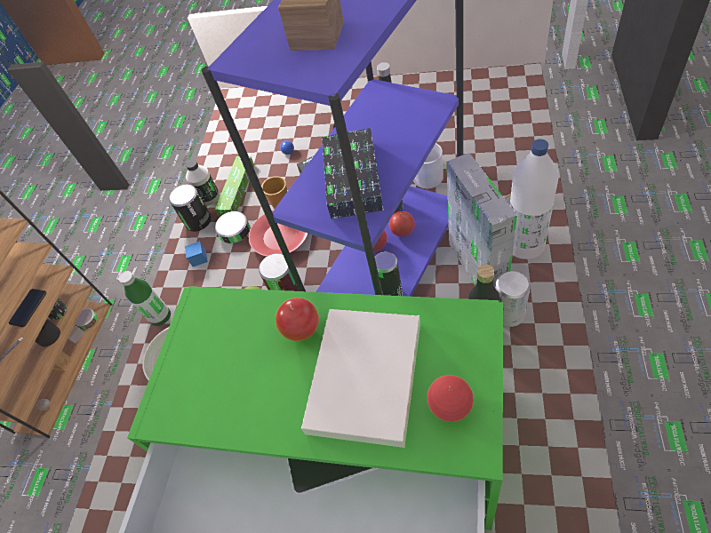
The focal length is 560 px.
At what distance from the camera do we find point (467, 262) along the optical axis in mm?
1250

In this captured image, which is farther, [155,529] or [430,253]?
[430,253]

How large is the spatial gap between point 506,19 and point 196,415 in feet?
4.436

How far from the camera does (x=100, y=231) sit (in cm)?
261.5

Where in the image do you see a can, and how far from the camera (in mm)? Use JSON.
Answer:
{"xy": [190, 208], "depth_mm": 1417}

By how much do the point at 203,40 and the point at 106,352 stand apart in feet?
4.161

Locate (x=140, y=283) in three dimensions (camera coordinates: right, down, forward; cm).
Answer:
(-47.6, 3.8, 123.4)

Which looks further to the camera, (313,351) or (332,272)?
(332,272)

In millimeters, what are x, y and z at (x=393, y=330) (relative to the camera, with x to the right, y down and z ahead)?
(56, 95, 818)

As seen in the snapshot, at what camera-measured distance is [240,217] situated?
1.447 meters

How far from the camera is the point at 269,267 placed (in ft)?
4.067

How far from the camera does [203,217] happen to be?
4.807 ft

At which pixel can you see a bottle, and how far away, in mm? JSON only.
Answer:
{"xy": [202, 182], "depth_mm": 1473}

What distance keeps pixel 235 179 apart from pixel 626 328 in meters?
1.406

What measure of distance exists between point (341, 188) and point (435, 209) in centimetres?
45.9

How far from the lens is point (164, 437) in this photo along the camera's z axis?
806mm

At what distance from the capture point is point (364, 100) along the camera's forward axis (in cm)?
117.4

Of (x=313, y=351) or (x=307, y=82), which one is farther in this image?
(x=313, y=351)

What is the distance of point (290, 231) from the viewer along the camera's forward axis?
1.433 meters
